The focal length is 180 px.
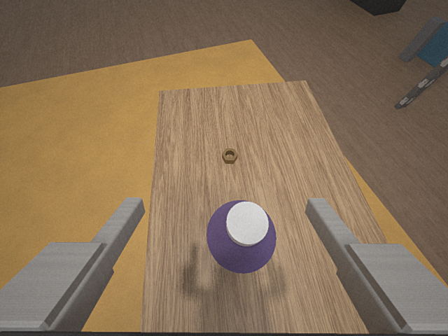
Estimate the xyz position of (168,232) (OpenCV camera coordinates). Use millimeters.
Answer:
(-86, 100, 283)

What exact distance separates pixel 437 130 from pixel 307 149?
1.58 metres

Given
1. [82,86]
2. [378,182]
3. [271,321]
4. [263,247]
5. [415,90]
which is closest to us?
[263,247]

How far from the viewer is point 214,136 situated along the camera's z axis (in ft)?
1.23

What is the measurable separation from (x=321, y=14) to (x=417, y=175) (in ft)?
6.59

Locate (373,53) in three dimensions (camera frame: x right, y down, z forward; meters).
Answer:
(1.363, -1.042, 1.683)

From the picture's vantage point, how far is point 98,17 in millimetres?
1984

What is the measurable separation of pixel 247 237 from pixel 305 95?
416 millimetres

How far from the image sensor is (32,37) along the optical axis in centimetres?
178.7

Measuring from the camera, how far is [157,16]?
2.01 m

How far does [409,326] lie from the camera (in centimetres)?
4.6

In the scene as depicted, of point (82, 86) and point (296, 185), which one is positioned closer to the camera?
point (296, 185)

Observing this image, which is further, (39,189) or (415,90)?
(415,90)

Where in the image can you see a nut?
(229, 153)

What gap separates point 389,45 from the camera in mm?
1752

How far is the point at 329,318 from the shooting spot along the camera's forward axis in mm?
234

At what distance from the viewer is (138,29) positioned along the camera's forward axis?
6.152 feet

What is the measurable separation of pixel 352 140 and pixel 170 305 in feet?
4.51

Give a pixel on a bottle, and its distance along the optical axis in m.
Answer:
(244,232), 0.128 m
